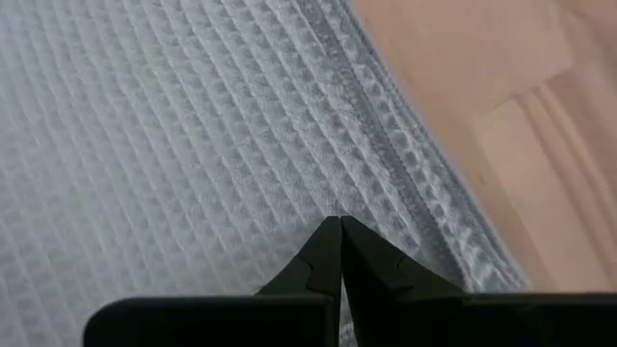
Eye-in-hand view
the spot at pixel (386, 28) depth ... 0.114 metres
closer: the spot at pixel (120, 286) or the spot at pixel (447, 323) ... the spot at pixel (447, 323)
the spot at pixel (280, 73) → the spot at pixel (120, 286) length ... 0.106 metres
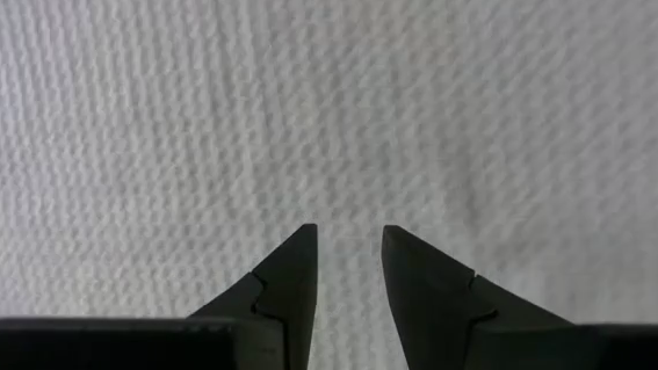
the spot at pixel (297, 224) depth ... 0.159 metres
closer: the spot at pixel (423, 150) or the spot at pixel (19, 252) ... the spot at pixel (423, 150)
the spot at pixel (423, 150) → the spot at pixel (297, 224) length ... 0.059 metres
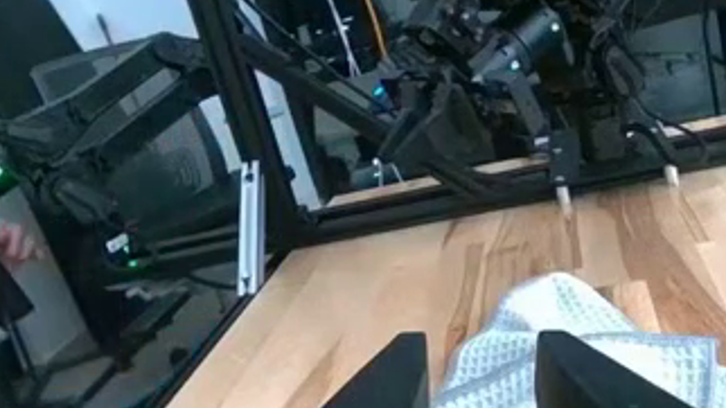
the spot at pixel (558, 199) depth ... 0.738 metres
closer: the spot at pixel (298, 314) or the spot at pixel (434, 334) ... the spot at pixel (434, 334)
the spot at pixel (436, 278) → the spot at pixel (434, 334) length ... 0.107 metres
